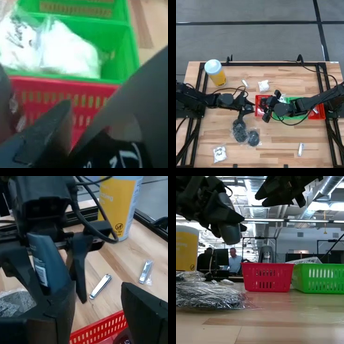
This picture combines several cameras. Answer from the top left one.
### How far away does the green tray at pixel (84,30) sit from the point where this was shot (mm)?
Its depth is about 338 mm.

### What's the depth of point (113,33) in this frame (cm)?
Somewhere near 34 cm.

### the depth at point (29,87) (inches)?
Looks like 10 in.

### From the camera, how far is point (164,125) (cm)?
The camera is 5 cm from point (164,125).

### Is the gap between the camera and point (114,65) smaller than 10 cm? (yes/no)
no

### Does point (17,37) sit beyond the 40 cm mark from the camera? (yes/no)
no

